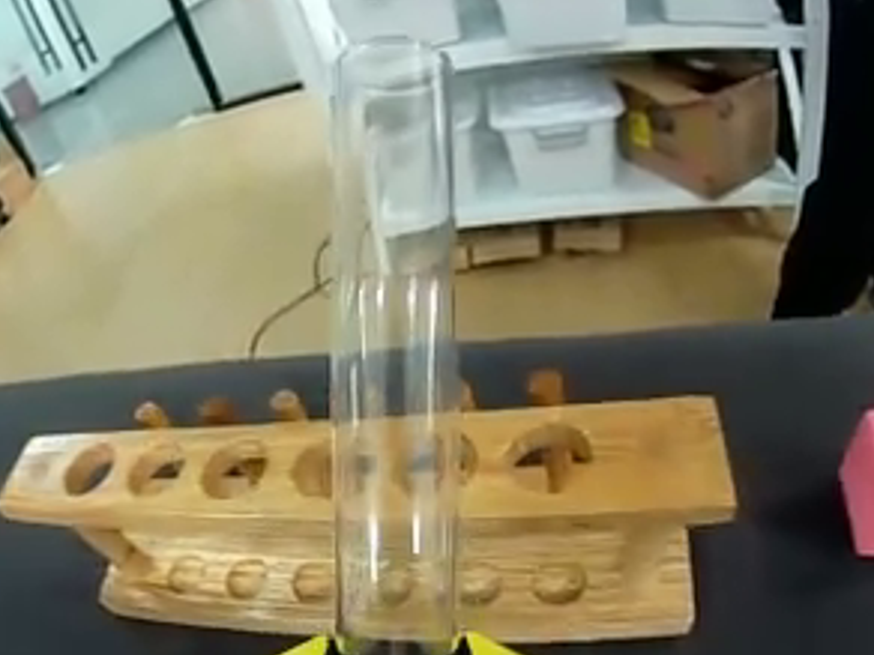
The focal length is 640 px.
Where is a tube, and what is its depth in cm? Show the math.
Pixel: (390, 372)
Opposite edges: (336, 532), (456, 532)
Size in the image = 456 − 336 = 120 px
Real size ≈ 2.0 cm
Distance from the camera = focal length × real size ÷ size in the image = 640 × 2.0 ÷ 120 = 10.7 cm
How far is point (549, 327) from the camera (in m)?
1.404
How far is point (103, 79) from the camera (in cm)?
315.4
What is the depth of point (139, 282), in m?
2.062
